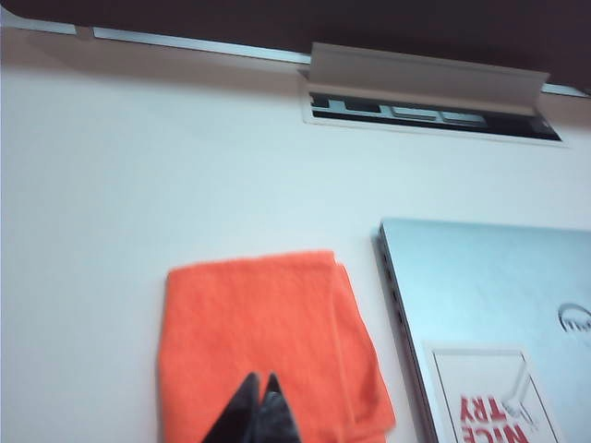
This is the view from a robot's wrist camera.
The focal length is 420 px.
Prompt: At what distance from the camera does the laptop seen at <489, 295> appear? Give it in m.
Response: 0.374 m, roughly.

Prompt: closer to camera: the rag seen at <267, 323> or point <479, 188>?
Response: Should be the rag seen at <267, 323>.

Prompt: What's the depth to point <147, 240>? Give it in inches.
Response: It's 15.0 in away.

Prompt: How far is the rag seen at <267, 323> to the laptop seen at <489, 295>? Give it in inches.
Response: The distance is about 7.8 in.

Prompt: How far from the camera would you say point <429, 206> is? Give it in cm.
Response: Roughly 47.7 cm from the viewpoint.

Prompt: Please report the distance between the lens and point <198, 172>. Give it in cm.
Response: Looks like 45.2 cm.

